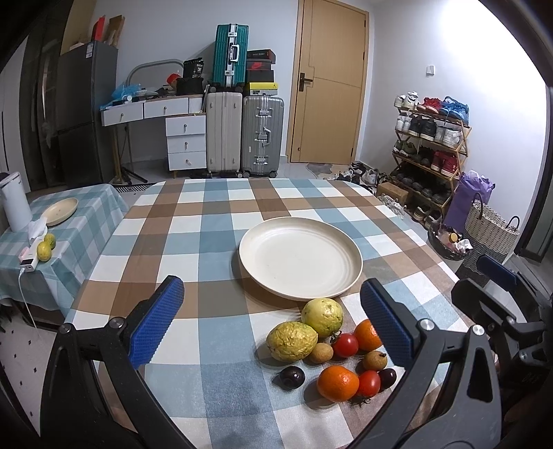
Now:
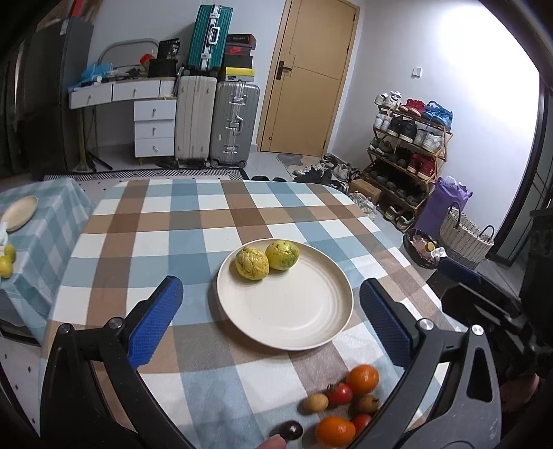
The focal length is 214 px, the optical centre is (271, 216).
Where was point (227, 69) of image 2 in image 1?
[251, 84]
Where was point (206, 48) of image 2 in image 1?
[229, 66]
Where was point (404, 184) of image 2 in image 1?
[430, 184]
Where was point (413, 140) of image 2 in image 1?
[434, 138]
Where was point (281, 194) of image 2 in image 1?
[303, 188]
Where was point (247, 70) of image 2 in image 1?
[270, 84]
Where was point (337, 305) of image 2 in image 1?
[349, 270]
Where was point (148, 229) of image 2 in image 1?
[183, 214]
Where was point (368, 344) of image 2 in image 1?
hidden
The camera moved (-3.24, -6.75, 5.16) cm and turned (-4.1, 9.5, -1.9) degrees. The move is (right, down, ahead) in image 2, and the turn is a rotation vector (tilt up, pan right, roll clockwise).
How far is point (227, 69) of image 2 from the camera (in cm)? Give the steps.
In image 1: (251, 84)
Lens distortion: too large to triangulate
Estimated depth ≈ 141.6 cm
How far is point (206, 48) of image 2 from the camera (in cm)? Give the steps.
In image 1: (229, 66)
Lens distortion: too large to triangulate
Estimated depth ≈ 119.6 cm
